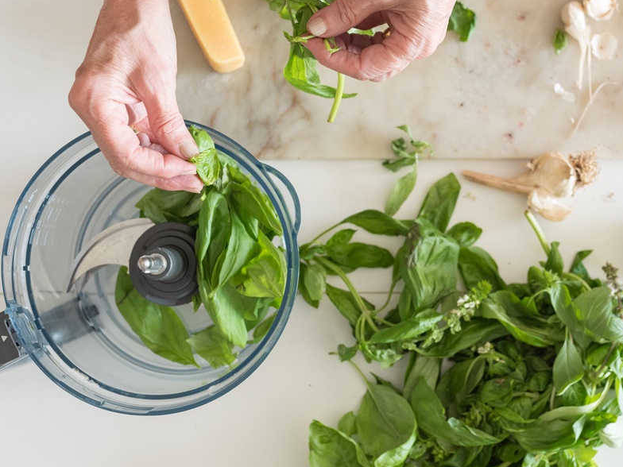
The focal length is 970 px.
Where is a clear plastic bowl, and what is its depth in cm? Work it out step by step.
Position in the image: (93, 310)
Endpoints: (21, 196), (222, 394)
Span in pixels = √((222 - 21)² + (394 - 196)²) = 282 px
Real span ≈ 20.7 cm
Distance from the camera = focal length × real span / span in pixels = 970 × 20.7 / 282 = 71.2 cm
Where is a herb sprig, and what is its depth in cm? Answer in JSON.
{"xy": [299, 14], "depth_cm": 65.9}
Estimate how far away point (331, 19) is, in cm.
62.7
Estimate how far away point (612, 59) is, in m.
0.80
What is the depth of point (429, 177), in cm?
79.7
